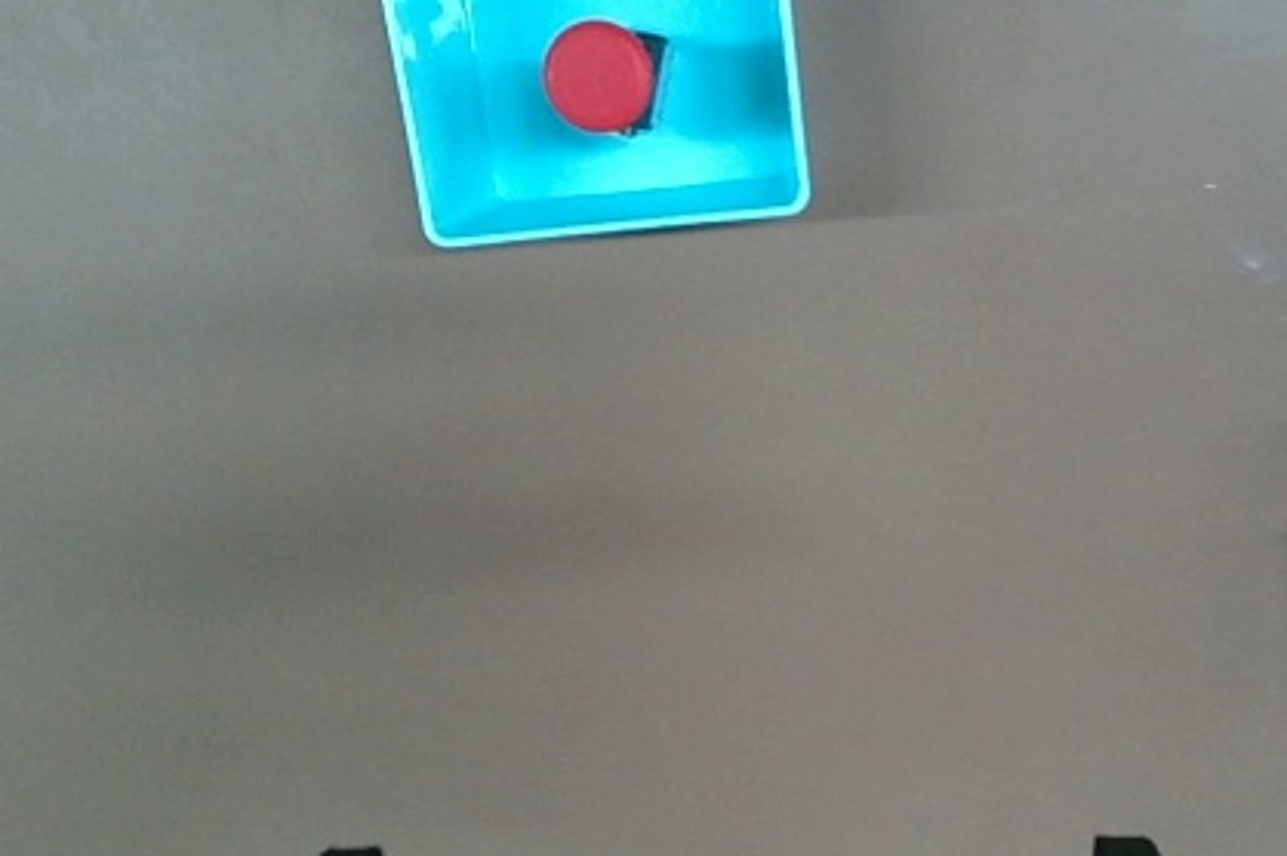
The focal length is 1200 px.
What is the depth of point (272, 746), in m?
0.587
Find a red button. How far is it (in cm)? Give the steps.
Position in the image: (598, 60)
Edge pixels: (543, 76), (654, 76)
Size in pixels = 654 - 543 = 111 px
Real size ≈ 4.0 cm
Depth = focal length × real size / size in pixels = 1200 × 4.0 / 111 = 43.2 cm
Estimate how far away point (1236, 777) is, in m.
0.587
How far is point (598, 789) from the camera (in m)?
0.592
